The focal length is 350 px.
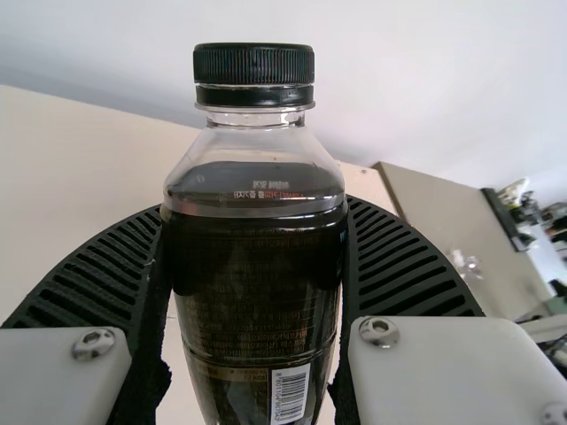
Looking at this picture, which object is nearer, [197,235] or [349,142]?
[197,235]

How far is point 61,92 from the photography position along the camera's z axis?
49.8cm

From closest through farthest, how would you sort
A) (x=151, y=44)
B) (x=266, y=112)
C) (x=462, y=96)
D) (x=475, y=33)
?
(x=266, y=112) < (x=151, y=44) < (x=475, y=33) < (x=462, y=96)

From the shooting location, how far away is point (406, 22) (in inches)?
21.71

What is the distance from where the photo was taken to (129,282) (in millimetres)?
90

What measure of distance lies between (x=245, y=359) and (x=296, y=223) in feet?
0.16

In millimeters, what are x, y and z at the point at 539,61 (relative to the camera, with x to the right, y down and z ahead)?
(515, -293, 689)

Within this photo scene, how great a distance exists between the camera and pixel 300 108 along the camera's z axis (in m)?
0.11

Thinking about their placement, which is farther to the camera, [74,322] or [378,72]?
[378,72]

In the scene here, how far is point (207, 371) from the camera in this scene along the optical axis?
116 mm

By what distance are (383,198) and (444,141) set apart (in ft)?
0.72

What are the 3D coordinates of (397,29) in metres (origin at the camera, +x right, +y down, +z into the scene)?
(0.186, -0.290, 0.561)

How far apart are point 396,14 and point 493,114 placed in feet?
1.46

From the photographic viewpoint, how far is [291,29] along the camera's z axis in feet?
1.71

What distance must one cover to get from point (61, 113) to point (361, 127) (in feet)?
1.86

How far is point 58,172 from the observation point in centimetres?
43.1

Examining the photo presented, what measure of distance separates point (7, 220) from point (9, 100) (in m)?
0.17

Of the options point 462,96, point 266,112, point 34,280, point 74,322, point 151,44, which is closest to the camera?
point 74,322

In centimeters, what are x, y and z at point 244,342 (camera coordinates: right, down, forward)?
(-1.2, 4.2, 10.7)

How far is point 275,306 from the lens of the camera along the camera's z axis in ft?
0.34

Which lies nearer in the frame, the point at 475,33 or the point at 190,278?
the point at 190,278

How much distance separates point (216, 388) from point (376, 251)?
0.07 meters

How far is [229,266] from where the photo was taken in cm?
9.9
